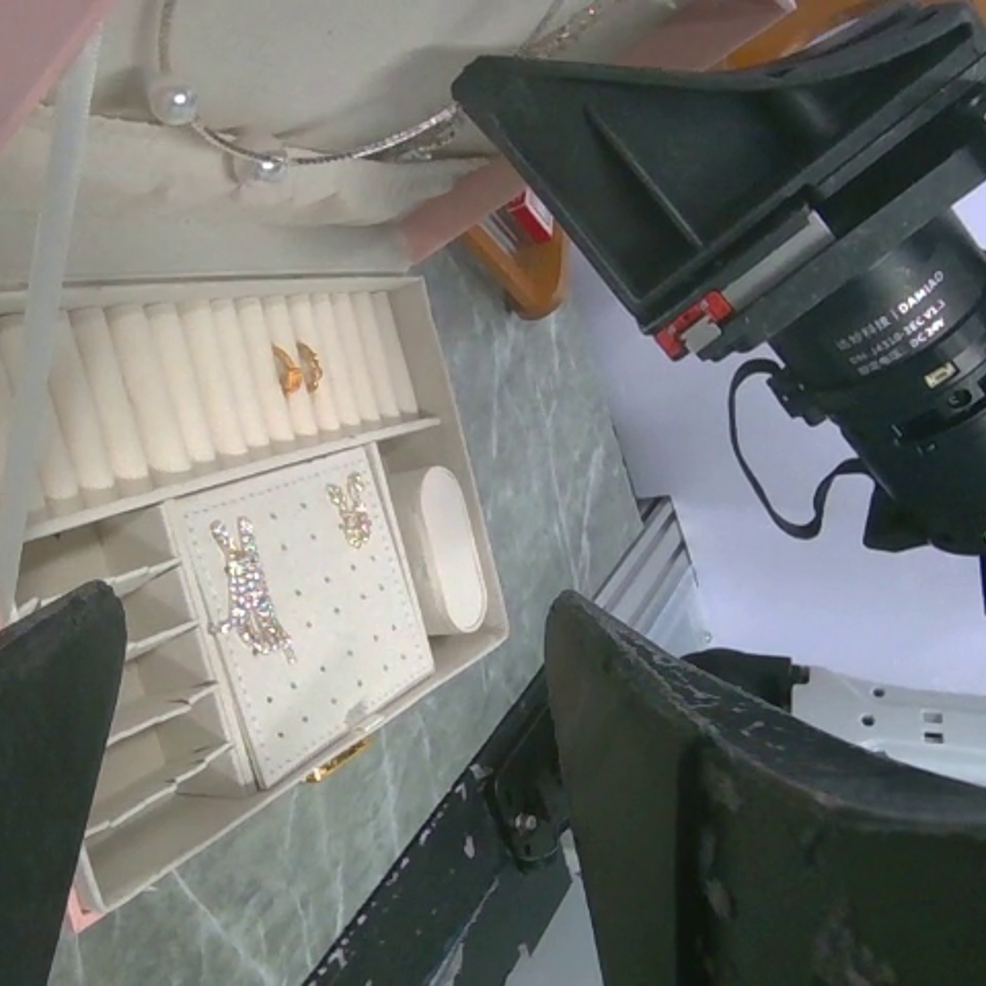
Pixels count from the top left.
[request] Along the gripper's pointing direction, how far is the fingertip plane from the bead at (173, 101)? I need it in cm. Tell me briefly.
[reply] Something like 13.1 cm.
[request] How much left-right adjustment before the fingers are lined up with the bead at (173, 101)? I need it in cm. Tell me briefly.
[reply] For the bead at (173, 101): 4.3 cm left.
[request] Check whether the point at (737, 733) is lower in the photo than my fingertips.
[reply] Yes.
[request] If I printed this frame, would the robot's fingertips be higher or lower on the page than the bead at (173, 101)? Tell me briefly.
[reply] In the frame, the robot's fingertips appear lower than the bead at (173, 101).
